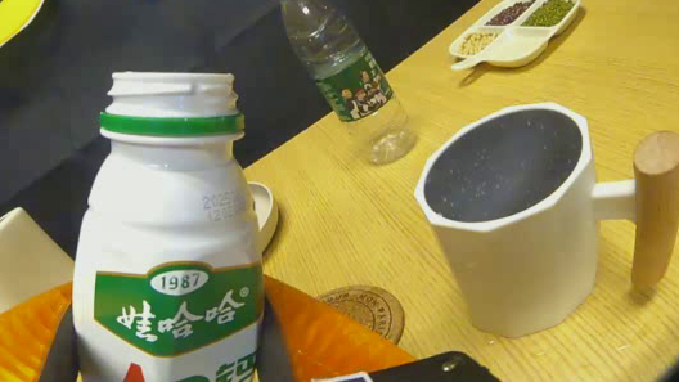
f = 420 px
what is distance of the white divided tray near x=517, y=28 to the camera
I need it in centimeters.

approx. 44.5 cm

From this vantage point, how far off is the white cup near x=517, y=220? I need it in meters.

approx. 0.136 m

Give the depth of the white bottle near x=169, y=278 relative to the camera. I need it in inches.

approx. 3.8 in

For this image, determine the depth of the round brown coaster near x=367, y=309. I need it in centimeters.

approx. 26.8 cm

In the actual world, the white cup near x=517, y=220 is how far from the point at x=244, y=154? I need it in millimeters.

approx. 649 mm

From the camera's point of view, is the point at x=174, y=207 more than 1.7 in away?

yes

